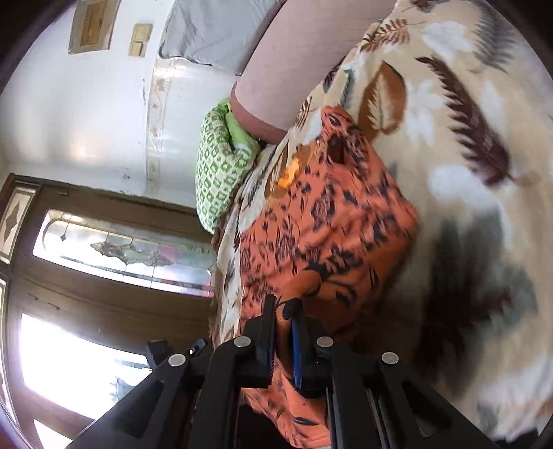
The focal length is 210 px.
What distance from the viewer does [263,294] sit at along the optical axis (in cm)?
45.1

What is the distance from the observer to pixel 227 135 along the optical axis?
2.260 ft

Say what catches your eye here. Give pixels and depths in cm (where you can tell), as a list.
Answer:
- leaf-print blanket [467,173]
- garment [321,225]: 30.3 cm

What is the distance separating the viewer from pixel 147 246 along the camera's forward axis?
114.5cm

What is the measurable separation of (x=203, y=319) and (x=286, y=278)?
3.195 ft

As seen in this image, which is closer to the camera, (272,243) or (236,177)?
(272,243)

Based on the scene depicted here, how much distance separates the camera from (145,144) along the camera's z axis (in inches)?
36.60

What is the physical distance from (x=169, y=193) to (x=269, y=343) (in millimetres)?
1499

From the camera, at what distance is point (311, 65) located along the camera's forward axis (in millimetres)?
401

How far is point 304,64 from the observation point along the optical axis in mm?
406

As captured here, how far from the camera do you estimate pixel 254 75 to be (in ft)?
1.594

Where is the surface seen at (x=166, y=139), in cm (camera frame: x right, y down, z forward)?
(-61.3, -56.1, 92.7)

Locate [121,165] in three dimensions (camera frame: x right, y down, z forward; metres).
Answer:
(-1.044, -0.511, 1.037)

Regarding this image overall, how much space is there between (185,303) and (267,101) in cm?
111.1

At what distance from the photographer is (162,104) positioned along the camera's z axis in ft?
2.390

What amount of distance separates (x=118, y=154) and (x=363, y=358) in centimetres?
149.4

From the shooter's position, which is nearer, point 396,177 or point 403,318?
point 403,318

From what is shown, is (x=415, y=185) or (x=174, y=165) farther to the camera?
(x=174, y=165)
